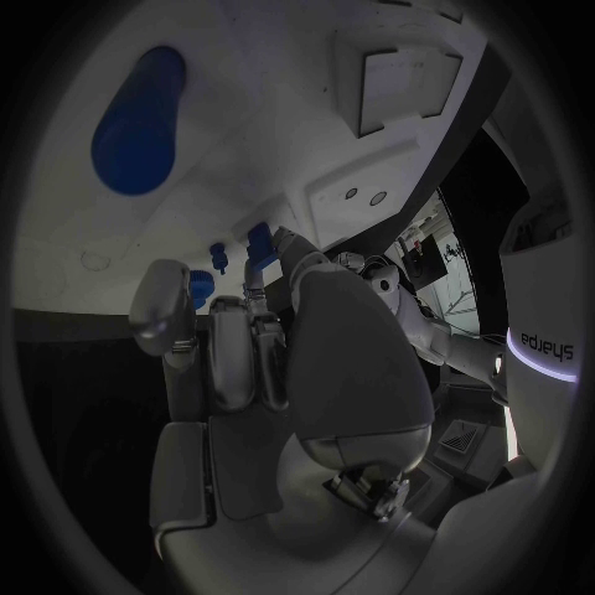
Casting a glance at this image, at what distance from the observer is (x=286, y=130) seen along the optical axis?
74 millimetres

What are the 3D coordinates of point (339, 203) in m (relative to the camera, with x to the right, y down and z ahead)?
(0.044, -0.071, 0.147)

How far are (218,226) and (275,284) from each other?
21.4 cm

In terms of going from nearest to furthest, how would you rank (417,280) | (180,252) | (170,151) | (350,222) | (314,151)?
(170,151) → (314,151) → (180,252) → (350,222) → (417,280)

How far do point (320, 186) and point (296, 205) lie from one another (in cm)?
2.6

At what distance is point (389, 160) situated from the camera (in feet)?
0.360

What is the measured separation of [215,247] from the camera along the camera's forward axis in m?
0.133

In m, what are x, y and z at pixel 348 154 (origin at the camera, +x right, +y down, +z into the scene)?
(0.042, -0.085, 0.104)

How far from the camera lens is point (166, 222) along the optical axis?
0.086 m

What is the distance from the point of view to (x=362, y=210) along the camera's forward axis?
17.6cm

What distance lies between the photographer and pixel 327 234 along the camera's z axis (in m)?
0.202

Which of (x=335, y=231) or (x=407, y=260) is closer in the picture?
(x=335, y=231)

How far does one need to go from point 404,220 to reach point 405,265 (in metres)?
1.557

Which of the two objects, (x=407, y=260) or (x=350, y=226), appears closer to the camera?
(x=350, y=226)

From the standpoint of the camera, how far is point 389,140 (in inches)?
3.91

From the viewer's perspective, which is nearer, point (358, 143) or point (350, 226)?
point (358, 143)

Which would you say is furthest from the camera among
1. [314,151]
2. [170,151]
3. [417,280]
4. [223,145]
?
[417,280]

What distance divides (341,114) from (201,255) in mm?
140

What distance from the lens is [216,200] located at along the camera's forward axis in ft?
0.311

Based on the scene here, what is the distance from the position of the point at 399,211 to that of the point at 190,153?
1.023 ft

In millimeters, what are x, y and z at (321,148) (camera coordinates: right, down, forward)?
(19, -78, 93)

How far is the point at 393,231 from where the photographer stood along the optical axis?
361 millimetres

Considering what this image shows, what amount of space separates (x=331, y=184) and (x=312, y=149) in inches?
1.26
